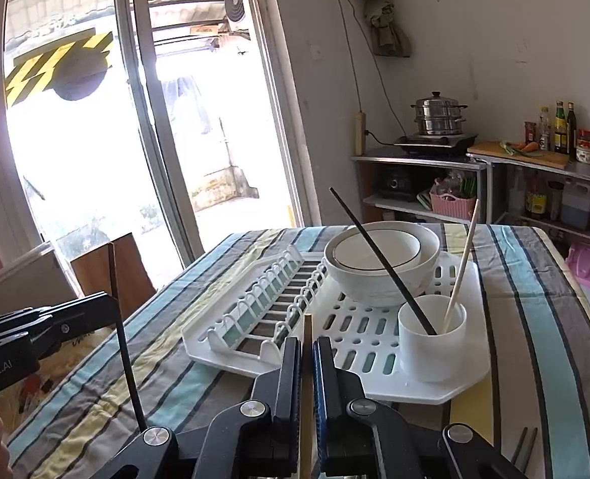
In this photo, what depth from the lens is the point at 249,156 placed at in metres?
3.276

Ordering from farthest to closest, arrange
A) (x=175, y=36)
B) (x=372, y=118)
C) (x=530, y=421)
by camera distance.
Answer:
(x=175, y=36)
(x=372, y=118)
(x=530, y=421)

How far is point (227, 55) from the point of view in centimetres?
289.1

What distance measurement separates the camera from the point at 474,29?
1.160 m

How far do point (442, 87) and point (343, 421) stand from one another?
1872 mm

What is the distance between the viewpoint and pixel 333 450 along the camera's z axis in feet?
0.203

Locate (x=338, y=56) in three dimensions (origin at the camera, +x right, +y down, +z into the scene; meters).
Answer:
(0.220, -0.968, 1.418)

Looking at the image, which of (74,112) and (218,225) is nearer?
(74,112)

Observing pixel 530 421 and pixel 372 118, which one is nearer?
pixel 530 421

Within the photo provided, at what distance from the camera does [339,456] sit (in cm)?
6.0

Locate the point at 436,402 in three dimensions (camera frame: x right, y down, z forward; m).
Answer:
(0.127, 0.144, 0.229)

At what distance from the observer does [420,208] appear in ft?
4.738

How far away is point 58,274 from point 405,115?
193.6cm

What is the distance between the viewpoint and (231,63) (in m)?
2.901

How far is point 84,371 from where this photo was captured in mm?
377

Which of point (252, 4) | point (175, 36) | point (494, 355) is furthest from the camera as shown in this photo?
point (175, 36)

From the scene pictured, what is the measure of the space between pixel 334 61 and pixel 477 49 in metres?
0.786

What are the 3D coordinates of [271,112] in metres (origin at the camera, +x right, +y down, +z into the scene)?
(-0.119, -0.647, 1.484)

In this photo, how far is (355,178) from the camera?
1668 mm

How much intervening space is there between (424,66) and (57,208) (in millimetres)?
1982

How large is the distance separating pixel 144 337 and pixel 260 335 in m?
0.207

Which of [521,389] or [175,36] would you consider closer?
[521,389]

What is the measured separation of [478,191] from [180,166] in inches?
49.23
